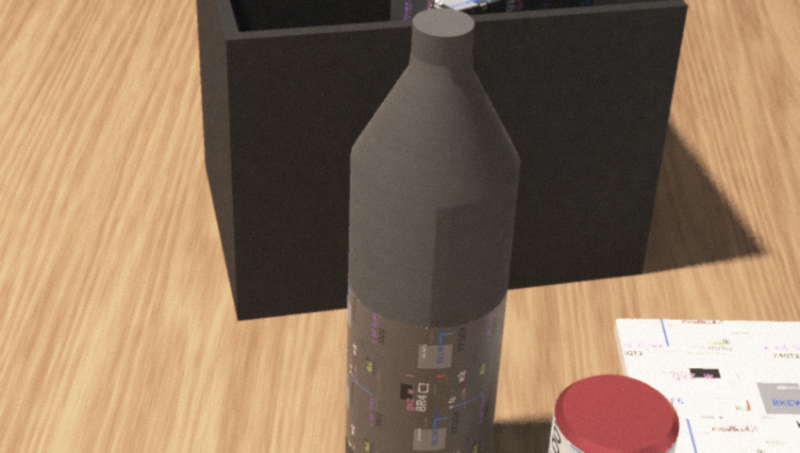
The range from the camera to the bottle at pixel (429, 254) is 70.8 centimeters.
In the real scene, the bottle at pixel (429, 254) and the surface at (719, 322) are separated by 34.3 centimeters, point to point.
Measured from the camera, the surface at (206, 209) sits behind the surface at (234, 243) by 14.8 centimeters.
From the lens, the surface at (410, 67) is about 69.0 centimeters away.
The surface at (414, 113) and the surface at (410, 67) sit about 2.3 centimeters from each other.
The z-distance from the camera to the surface at (414, 113) is 68.7 centimeters.
From where the picture was taken, the surface at (515, 134) is about 93.7 centimeters away.
